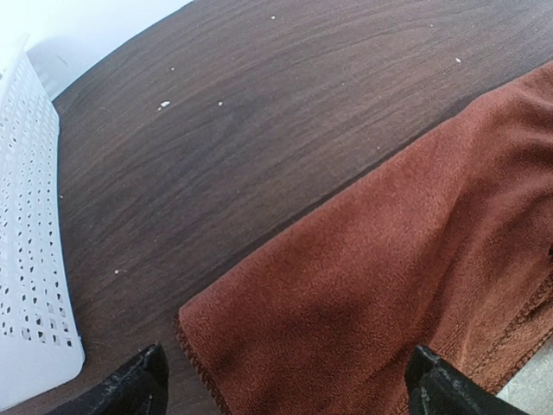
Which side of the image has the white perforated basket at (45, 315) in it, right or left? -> Left.
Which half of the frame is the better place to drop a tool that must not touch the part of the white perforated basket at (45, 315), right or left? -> Right.
